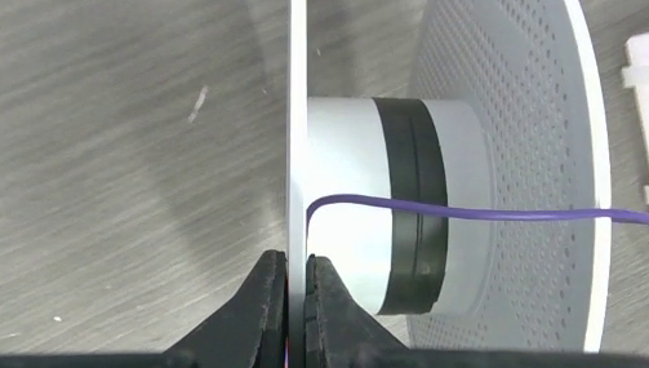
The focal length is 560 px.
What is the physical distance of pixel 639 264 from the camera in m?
0.433

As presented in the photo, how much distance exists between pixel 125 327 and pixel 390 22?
0.855 feet

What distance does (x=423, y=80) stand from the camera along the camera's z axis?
243 millimetres

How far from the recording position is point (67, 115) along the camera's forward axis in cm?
32.9

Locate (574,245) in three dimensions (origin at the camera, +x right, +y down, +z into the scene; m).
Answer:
(0.057, 0.014, 0.129)

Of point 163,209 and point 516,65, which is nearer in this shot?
point 516,65

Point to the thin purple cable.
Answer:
(529, 213)

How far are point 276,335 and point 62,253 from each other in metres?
0.291

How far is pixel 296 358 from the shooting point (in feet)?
0.340

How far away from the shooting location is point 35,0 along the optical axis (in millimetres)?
318

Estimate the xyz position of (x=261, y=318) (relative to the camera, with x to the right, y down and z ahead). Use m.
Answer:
(-0.011, 0.023, 0.093)

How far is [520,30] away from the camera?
0.513 ft

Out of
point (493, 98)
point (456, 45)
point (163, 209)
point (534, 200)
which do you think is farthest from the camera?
point (163, 209)

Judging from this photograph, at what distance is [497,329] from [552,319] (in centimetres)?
3.1

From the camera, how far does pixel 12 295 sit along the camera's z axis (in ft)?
1.087

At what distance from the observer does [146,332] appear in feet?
1.157

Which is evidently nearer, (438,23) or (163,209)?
(438,23)

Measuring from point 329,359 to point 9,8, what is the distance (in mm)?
327
